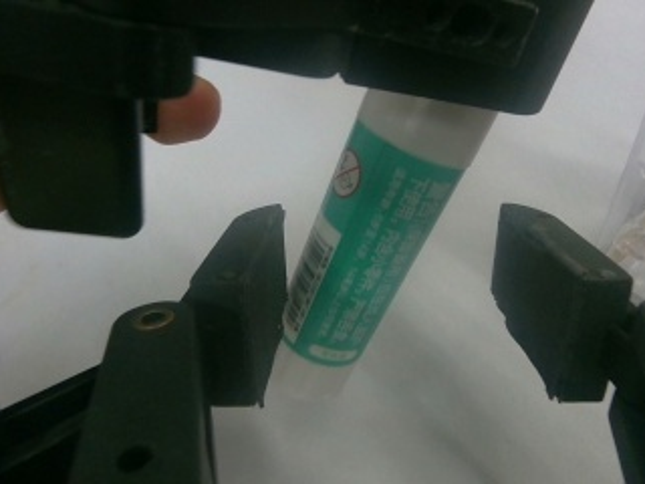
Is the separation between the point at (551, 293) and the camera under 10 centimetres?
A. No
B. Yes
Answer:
B.
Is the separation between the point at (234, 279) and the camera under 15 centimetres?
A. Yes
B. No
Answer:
A.
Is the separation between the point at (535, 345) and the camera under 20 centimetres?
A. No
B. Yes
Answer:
B.
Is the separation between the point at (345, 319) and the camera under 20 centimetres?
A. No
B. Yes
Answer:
B.
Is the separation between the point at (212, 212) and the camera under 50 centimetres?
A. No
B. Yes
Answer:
B.
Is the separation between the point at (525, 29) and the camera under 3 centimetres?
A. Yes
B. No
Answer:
B.
